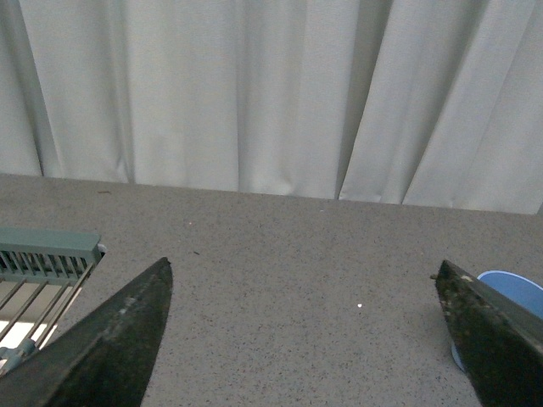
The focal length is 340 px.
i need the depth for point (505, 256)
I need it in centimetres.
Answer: 54.8 centimetres
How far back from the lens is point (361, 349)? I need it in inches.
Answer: 15.5 inches
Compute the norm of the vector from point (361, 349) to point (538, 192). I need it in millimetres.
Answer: 497 millimetres
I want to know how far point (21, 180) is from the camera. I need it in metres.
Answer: 0.660 metres
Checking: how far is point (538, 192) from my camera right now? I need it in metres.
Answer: 0.626 metres
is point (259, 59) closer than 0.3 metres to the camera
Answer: no
